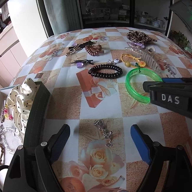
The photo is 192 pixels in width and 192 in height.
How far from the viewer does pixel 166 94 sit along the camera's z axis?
0.200 ft

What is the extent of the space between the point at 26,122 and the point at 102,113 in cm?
12.2

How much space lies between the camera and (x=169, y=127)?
10.4 cm

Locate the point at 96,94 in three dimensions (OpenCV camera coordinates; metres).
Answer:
(0.001, -0.003, 0.156)

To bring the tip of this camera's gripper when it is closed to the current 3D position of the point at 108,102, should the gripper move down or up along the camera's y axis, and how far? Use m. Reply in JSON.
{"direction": "up", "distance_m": 0.031}

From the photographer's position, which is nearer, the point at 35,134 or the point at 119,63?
the point at 35,134

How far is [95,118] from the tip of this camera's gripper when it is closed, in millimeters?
11

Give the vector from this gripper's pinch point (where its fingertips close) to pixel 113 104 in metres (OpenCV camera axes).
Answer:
(0.022, -0.028, 0.013)

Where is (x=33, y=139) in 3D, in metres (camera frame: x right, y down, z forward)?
(-0.095, 0.063, 0.102)

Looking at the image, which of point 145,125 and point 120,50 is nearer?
point 145,125

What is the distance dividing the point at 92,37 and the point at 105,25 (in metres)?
0.628

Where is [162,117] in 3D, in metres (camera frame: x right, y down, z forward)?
(0.109, 0.033, 0.116)

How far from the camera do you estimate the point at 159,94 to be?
0.070 meters

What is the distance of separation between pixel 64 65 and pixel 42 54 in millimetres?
167

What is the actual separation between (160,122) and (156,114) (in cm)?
1.5

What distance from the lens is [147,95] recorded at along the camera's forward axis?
0.468 ft

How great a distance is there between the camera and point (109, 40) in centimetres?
28.1

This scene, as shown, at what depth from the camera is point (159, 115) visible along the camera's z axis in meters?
0.119

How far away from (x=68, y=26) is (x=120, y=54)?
0.474 m

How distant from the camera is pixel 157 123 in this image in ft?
0.369

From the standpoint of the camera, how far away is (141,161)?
0.286ft

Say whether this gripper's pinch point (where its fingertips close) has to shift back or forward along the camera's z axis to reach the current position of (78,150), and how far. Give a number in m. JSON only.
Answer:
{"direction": "back", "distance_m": 0.021}

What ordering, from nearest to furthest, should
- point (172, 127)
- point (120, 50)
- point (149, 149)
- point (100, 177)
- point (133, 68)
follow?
point (149, 149) → point (100, 177) → point (172, 127) → point (133, 68) → point (120, 50)

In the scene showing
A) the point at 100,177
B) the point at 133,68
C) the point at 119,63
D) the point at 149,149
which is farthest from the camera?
the point at 119,63

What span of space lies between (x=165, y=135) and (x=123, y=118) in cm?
7.7

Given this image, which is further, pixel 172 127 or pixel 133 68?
pixel 133 68

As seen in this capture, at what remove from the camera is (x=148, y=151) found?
0.189 ft
